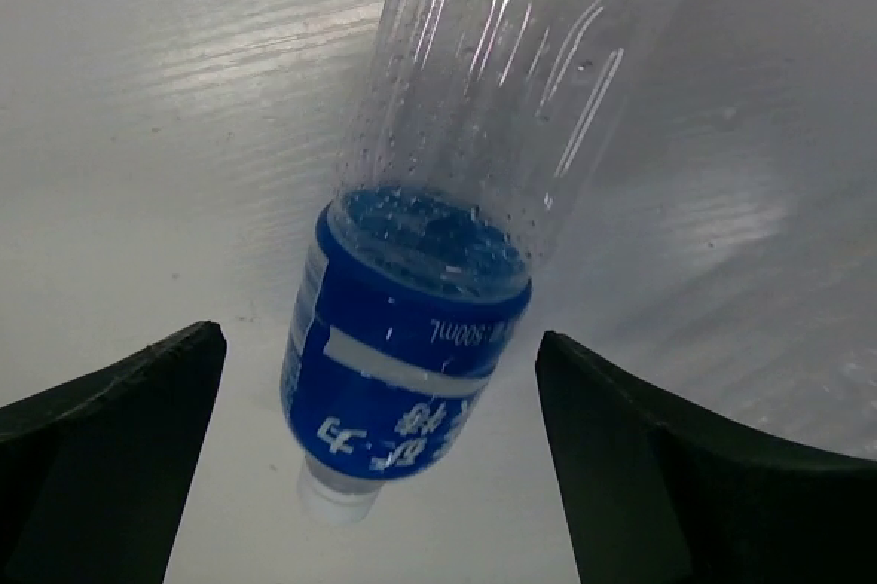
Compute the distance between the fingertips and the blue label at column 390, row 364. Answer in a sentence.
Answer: The gap from the gripper tips to the blue label at column 390, row 364 is around 0.8 cm.
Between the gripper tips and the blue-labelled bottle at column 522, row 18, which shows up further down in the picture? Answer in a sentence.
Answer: In the picture, the gripper tips appear further down.
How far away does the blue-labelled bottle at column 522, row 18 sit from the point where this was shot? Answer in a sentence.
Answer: In camera coordinates, the blue-labelled bottle at column 522, row 18 has a depth of 16.5 cm.
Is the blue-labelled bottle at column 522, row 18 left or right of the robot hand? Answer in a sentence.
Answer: To center on the blue-labelled bottle at column 522, row 18, the arm must translate right.
